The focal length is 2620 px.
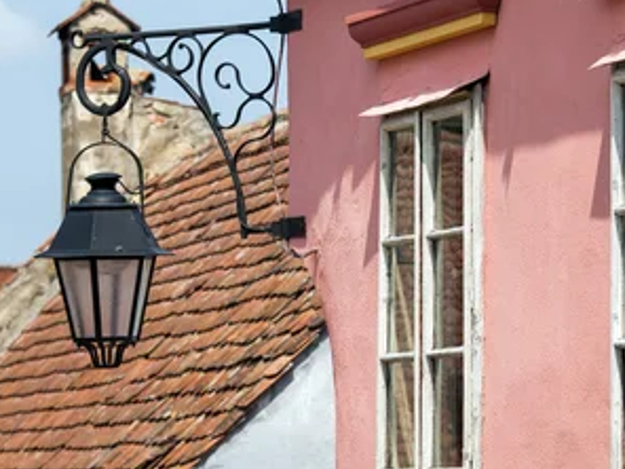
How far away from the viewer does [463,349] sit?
421 inches

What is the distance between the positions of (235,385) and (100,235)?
5.63 feet

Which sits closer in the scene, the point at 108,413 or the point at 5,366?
the point at 108,413

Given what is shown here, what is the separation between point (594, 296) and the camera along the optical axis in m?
9.74

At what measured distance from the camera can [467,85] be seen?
10670 mm

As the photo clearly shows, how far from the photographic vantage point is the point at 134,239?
36.1 ft

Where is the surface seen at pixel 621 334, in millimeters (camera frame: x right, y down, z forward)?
(1127, 366, 9511)

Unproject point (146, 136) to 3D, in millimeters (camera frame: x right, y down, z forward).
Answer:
(-1088, -645, 17292)

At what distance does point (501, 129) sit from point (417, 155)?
2.15 feet

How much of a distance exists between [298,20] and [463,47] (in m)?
1.79

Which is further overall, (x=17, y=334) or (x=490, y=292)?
(x=17, y=334)

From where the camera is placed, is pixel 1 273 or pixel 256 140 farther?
pixel 1 273

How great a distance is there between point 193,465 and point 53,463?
1.96m

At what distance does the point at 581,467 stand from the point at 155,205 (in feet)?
23.2

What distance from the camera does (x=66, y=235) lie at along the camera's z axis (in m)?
11.0

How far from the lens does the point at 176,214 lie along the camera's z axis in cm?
1583

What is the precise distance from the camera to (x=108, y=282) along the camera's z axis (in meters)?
11.0

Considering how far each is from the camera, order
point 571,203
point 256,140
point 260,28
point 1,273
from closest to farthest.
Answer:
point 571,203 < point 260,28 < point 256,140 < point 1,273

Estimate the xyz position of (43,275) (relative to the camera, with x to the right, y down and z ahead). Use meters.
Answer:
(-1.75, 0.27, 17.09)

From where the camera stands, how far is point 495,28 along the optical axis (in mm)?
10645

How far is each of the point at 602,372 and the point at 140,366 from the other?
470cm

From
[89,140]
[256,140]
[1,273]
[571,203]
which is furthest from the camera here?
[1,273]

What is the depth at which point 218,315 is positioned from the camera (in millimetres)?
13451
